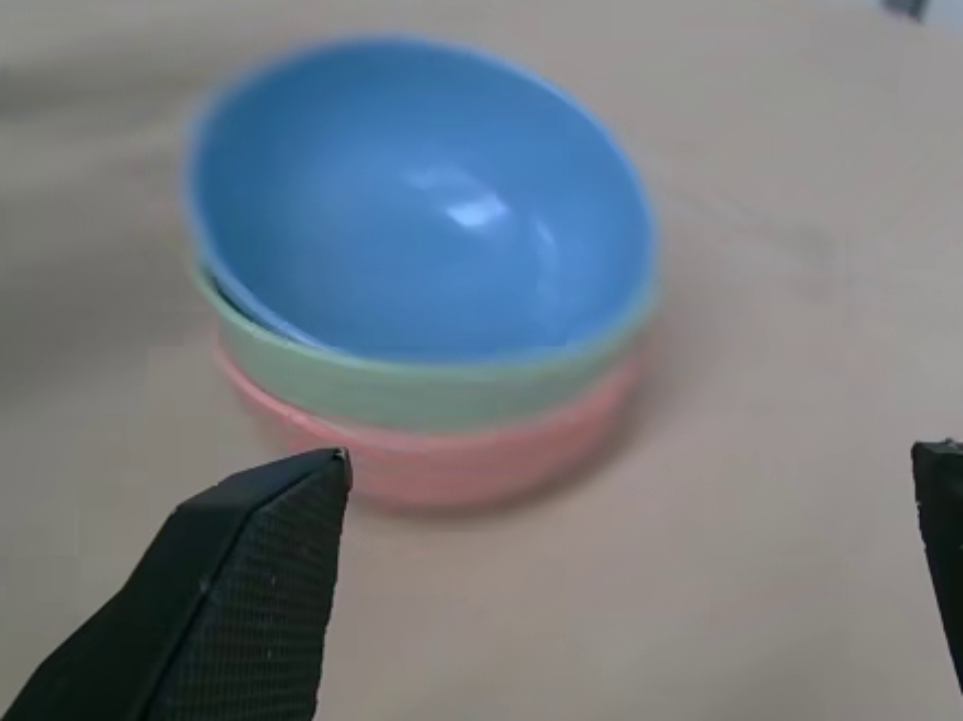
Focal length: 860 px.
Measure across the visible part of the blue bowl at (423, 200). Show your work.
Real size ≈ 13.3 cm
Endpoints: (192, 200), (645, 200)
Size in pixels = 645 - 192 = 453 px
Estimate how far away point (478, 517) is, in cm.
26.0
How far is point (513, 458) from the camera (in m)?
0.238
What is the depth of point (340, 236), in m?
0.276
